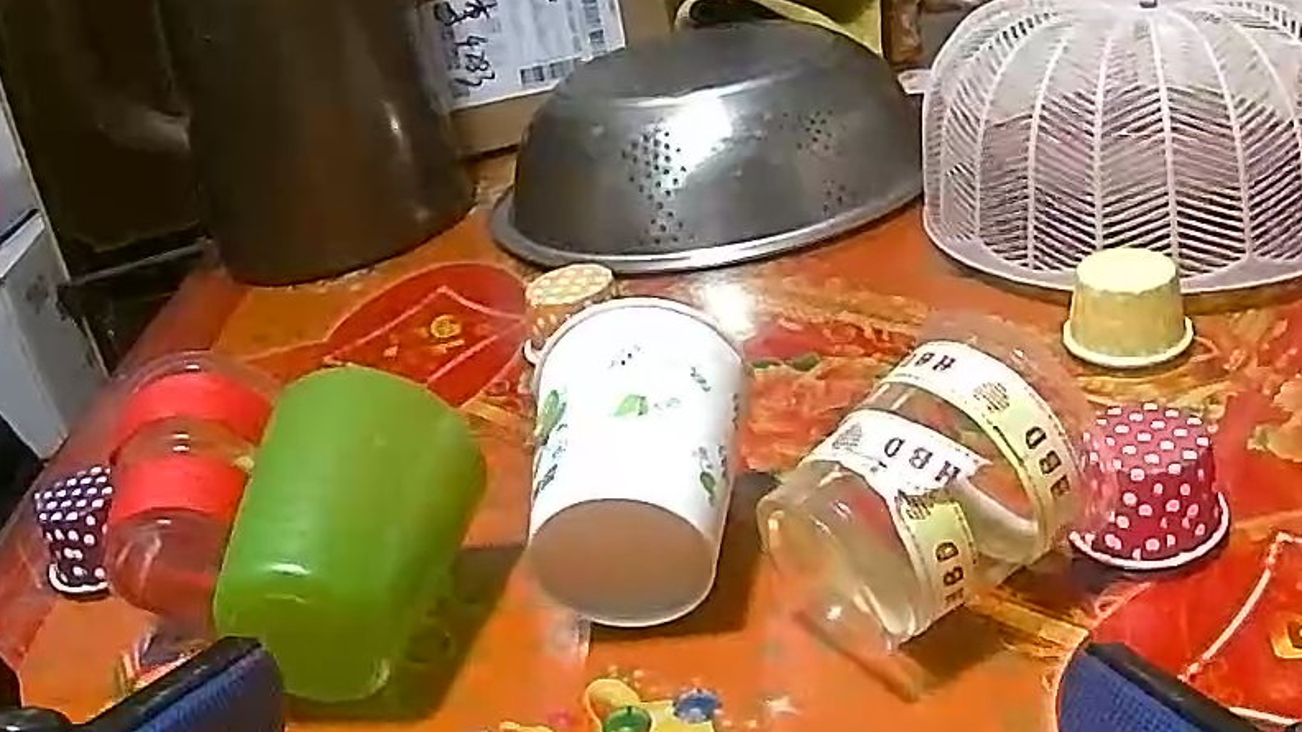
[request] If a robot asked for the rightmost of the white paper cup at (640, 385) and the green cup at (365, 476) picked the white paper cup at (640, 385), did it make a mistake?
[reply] no
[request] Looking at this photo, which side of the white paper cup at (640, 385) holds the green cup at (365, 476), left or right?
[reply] left
